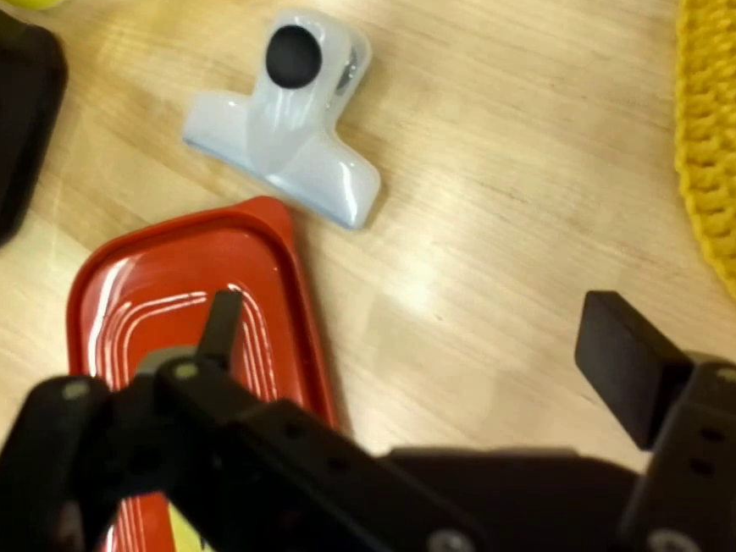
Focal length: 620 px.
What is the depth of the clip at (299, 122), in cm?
23.1
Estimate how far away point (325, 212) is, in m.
0.25
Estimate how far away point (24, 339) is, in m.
0.31
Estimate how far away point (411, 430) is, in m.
0.24
